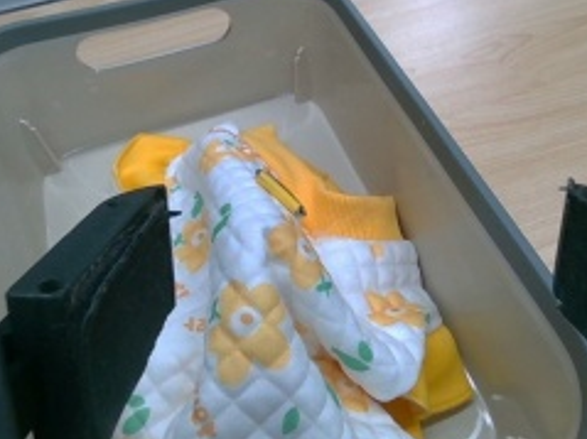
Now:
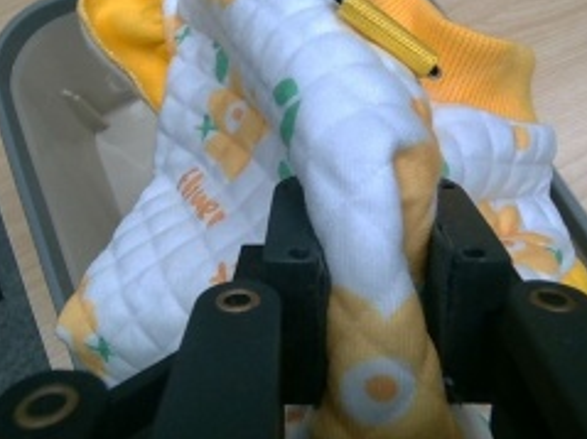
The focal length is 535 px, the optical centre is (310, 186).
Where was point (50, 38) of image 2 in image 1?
[18, 60]
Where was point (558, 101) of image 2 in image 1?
[521, 193]
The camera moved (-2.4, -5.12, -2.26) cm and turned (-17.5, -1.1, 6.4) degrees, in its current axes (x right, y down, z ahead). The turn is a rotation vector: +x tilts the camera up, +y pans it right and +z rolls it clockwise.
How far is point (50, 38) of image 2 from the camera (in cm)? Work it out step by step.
In image 1: (18, 60)
Lens distortion: small
Corrected for the turn = (18, 60) rotated by (17.5, 1.1, -6.4) degrees = (-26, -90)
Parallax in y = -90 − 38 = -128 px
Pixels from centre = -90 − 186 = -276 px
Depth = (focal length × move down − pixels from centre × move ahead) / parallax = (535 × (-5.12) − (-276) × (-2.26)) / (-128) = (-2739.2 − 623.76) / (-128) = -3362.96 / (-128) = 26.3 cm
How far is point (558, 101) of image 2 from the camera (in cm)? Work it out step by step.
In image 1: (521, 193)
Lens distortion: small
Corrected for the turn = (521, 193) rotated by (17.5, 1.1, -6.4) degrees = (534, -2)
Parallax in y = -2 − 101 = -103 px
Pixels from centre = -2 − 186 = -188 px
Depth = (focal length × move down − pixels from centre × move ahead) / parallax = (535 × (-5.12) − (-188) × (-2.26)) / (-103) = (-2739.2 − 424.88) / (-103) = -3164.08 / (-103) = 30.7 cm
